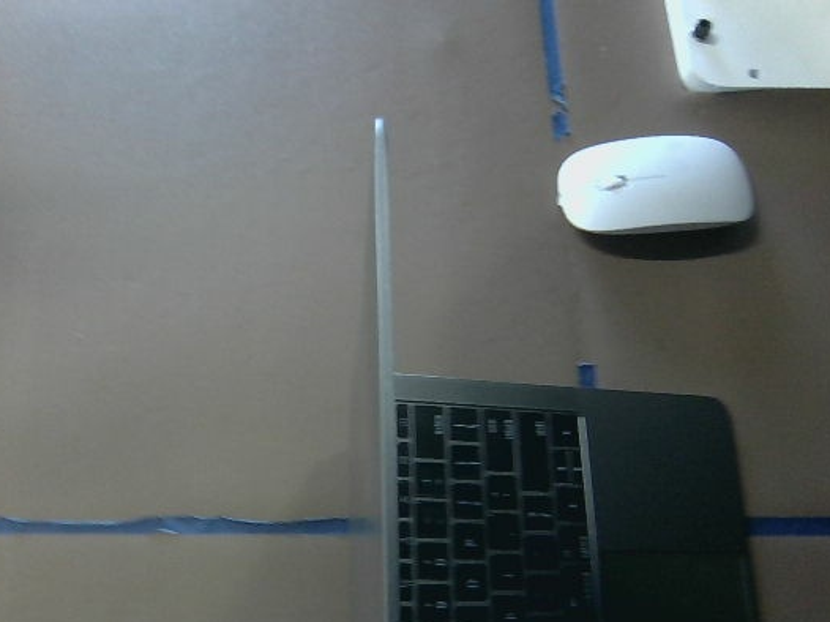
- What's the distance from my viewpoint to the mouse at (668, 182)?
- The depth is 16.6 inches.
